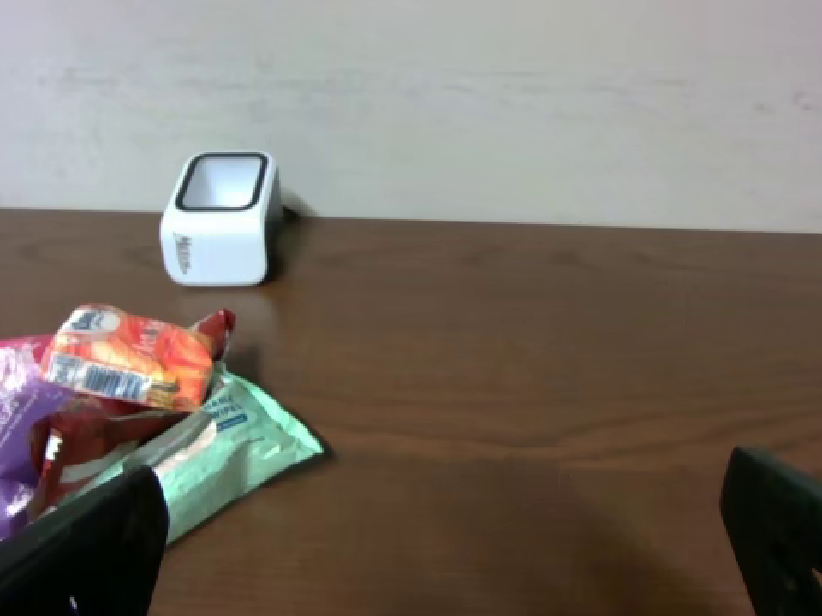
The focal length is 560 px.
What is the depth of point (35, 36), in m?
0.534
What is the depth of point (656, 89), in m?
0.526
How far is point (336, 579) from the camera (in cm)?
25.3
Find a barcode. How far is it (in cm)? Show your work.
Position in the image: (105, 382)
Endpoints: (84, 376), (143, 389)
Apparent span = √((143 − 84)² + (389 − 376)²) = 60 px
True span ≈ 2.6 cm
Depth = focal length × true span ÷ apparent span = 560 × 2.6 ÷ 60 = 24.3 cm
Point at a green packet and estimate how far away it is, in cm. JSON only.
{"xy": [238, 442], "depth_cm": 27.5}
